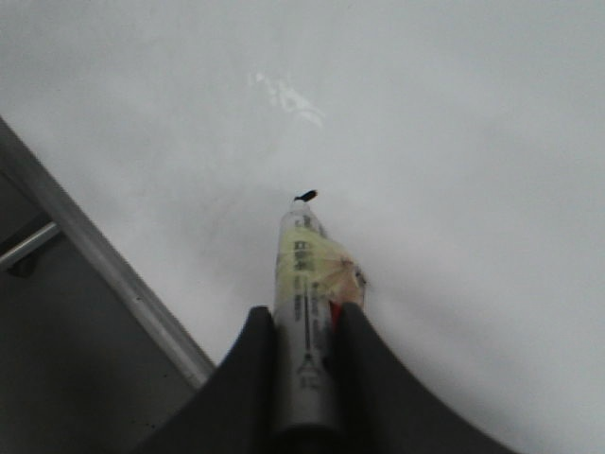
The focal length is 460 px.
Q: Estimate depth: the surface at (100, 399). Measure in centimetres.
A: 107.5 centimetres
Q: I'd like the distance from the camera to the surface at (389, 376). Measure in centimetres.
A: 8.1 centimetres
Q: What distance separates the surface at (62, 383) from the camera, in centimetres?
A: 110.0 centimetres
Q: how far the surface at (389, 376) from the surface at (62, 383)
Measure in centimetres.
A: 123.2 centimetres
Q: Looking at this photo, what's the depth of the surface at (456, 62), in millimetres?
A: 164 millimetres
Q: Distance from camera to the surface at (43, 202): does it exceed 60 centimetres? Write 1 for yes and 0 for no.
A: 0
